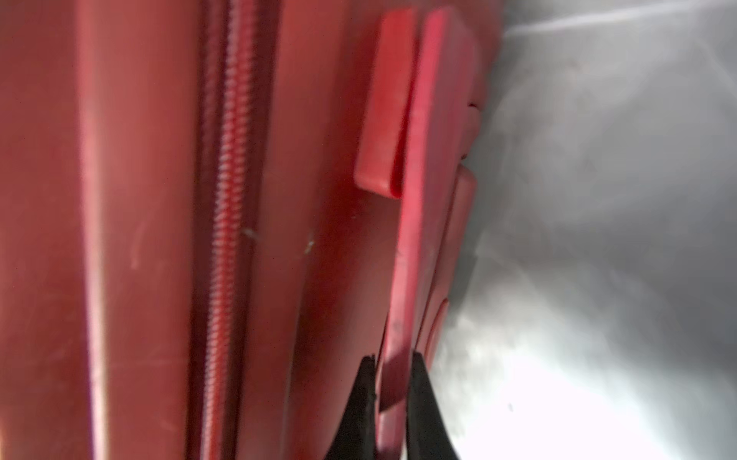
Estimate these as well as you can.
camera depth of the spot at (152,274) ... 2.1 in.
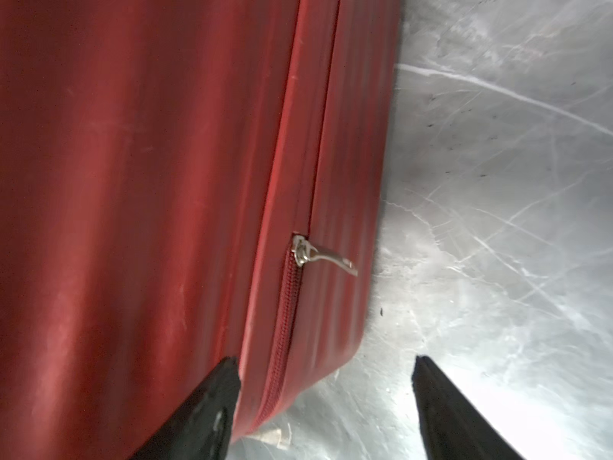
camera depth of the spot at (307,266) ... 5.8 in.
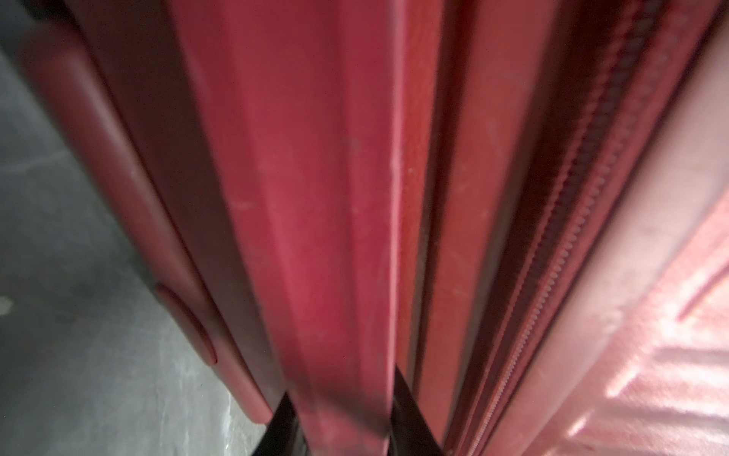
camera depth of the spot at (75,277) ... 3.0 in.
